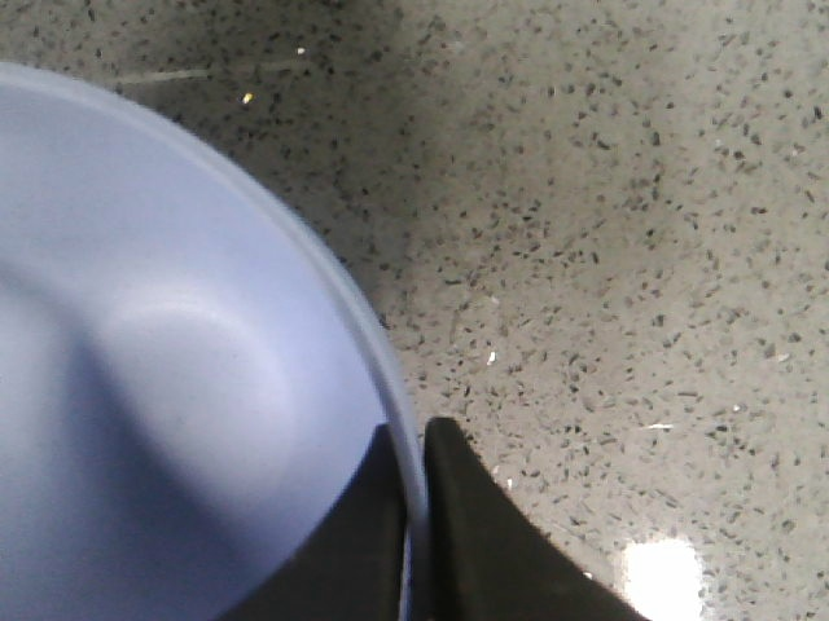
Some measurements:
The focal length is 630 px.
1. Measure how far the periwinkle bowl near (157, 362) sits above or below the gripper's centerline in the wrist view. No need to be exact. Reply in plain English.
Looks like 6 mm up.
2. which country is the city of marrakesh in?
morocco
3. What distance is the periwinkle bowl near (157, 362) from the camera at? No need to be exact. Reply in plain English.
Estimated at 145 mm.
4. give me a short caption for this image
dark gripper fingers at the rim of a pale periwinkle bowl on a speckled surface.
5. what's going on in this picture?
it's a close-up from a gripper camera, with a pale blue-purple bowl at the left, dark gripper fingers at the bottom by its rim, and a speckled grey surface on the right.
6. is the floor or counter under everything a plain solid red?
no, the surface is a greyish beige with lots of dark speckles.
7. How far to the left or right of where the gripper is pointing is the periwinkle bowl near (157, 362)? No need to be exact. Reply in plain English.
Best guess: 60 mm left.
